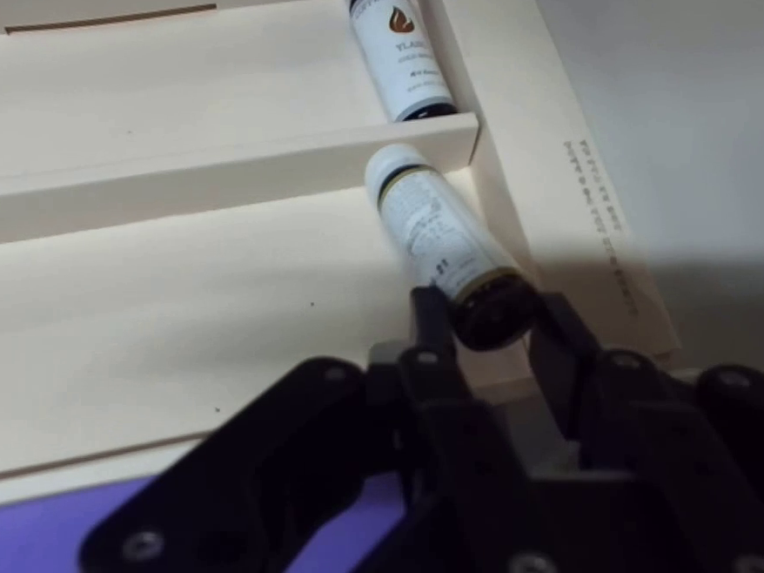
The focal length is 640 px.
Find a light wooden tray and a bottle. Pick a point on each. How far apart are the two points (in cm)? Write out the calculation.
Light wooden tray: at (104, 247), depth ≈ 21.4 cm
Bottle: at (394, 43), depth ≈ 22.9 cm
Difference across the image ≈ 12.2 cm
Depth difference = 22.9 - 21.4 = 1.5 cm
Distance = √(difference across the image² + depth difference²) = √(12.2² + 1.5²) = 12.3 cm
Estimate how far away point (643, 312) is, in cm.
19.1
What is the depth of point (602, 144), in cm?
24.9
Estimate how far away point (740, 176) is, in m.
0.249
